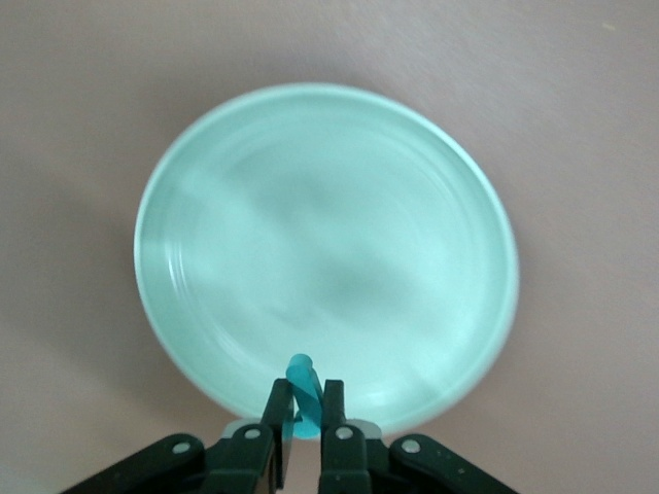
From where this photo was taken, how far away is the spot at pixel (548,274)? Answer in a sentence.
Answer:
Relative to the camera, the spot at pixel (548,274) sits at a depth of 220mm.
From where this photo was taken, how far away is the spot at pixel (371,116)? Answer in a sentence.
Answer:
Relative to the camera, the spot at pixel (371,116) sits at a depth of 184mm.
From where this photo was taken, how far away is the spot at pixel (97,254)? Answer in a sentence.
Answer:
Relative to the camera, the spot at pixel (97,254) sits at a depth of 244mm.
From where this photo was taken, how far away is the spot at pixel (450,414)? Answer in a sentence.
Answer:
Relative to the camera, the spot at pixel (450,414) sits at a depth of 260mm.
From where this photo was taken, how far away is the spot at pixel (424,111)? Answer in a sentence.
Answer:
Relative to the camera, the spot at pixel (424,111) sits at a depth of 196mm.
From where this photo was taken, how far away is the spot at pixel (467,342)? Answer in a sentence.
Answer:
Relative to the camera, the spot at pixel (467,342) sits at a depth of 219mm.
